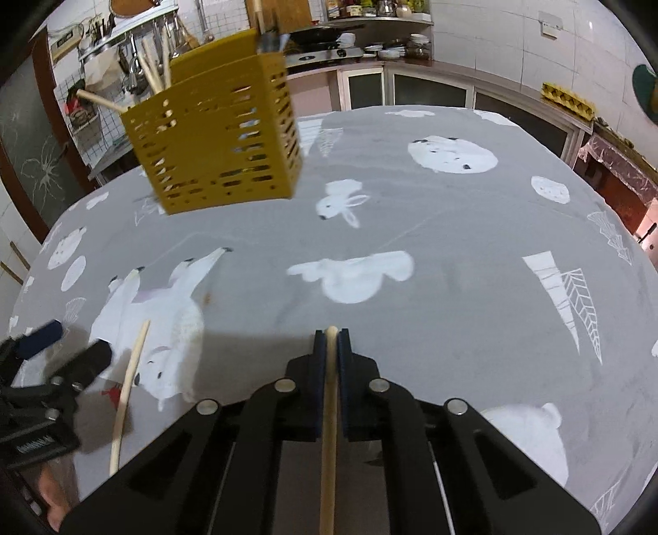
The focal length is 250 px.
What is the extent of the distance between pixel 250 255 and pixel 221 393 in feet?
0.322

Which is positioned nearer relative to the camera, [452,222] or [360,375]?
[360,375]

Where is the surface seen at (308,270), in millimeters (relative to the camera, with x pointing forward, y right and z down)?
(162, -14, 0)

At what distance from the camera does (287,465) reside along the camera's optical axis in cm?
9.1

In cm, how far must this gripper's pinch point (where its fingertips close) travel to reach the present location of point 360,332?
1.5

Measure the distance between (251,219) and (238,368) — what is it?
0.408ft

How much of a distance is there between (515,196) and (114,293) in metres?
0.393

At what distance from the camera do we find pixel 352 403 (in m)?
0.068

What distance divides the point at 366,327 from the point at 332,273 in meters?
0.043

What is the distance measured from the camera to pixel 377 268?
0.157 metres

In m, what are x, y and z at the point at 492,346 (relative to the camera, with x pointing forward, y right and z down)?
(0.114, 0.089, 0.042)

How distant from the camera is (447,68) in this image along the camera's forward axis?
0.835 meters

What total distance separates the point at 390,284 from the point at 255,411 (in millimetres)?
109

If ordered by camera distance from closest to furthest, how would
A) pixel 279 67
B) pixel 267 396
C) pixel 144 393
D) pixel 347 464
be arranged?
pixel 267 396 < pixel 347 464 < pixel 144 393 < pixel 279 67

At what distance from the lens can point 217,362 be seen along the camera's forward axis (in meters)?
0.127

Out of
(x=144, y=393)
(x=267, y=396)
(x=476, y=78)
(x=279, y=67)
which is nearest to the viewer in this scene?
(x=267, y=396)

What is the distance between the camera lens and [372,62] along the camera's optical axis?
1002mm

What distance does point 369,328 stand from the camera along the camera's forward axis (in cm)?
13.2

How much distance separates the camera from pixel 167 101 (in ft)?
0.462

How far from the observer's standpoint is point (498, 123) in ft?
1.023

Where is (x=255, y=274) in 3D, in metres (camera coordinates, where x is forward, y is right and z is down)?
(0.165, -0.050, 0.003)

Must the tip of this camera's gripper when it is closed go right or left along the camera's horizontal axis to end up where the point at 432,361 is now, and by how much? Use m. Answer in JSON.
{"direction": "right", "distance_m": 0.051}

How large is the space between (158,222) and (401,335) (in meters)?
0.261

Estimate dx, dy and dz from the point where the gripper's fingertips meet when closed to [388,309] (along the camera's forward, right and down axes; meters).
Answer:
(0.009, 0.031, -0.014)

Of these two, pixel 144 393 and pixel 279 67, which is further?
pixel 279 67

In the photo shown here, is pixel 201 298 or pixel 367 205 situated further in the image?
pixel 367 205

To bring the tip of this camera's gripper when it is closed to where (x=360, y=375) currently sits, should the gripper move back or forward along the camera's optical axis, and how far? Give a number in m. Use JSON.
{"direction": "back", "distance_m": 0.048}
